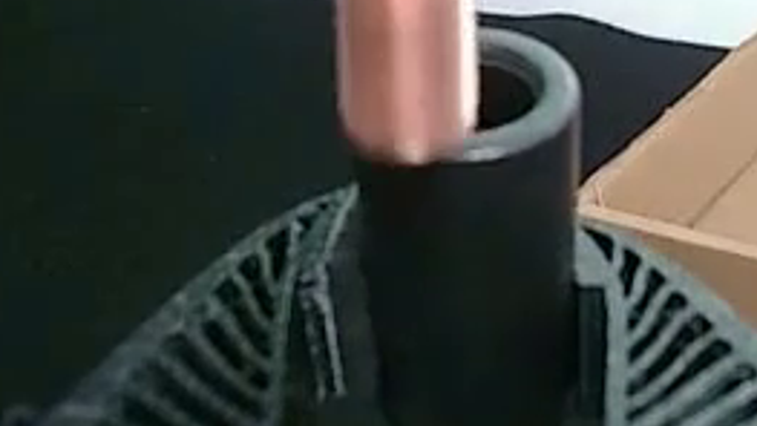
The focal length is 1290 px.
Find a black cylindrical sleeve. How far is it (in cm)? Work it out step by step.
Location: (464, 335)
Edges: (357, 245), (573, 249)
Span in pixels = √((573 − 357)² + (249 − 245)²) = 216 px
Real span ≈ 1.9 cm
Depth = focal length × real span ÷ span in pixels = 1290 × 1.9 ÷ 216 = 11.3 cm
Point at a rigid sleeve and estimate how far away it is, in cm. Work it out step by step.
Location: (464, 263)
Edges: (358, 247), (574, 247)
Span in pixels = 574 − 358 = 216 px
Real span ≈ 1.9 cm
Depth = focal length × real span ÷ span in pixels = 1290 × 1.9 ÷ 216 = 11.3 cm
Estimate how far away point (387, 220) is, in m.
0.107
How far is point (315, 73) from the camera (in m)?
0.537
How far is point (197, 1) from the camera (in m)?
0.628
